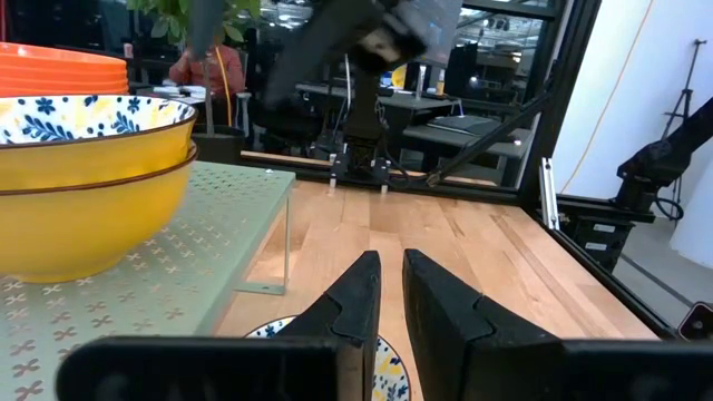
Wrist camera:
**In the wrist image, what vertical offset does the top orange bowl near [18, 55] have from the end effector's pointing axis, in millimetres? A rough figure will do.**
up 67 mm

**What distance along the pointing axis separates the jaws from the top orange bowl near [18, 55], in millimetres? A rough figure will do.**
153 mm

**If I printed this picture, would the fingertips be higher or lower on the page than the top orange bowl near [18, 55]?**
lower

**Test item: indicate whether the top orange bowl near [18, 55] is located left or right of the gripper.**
left

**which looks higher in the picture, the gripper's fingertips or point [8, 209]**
point [8, 209]

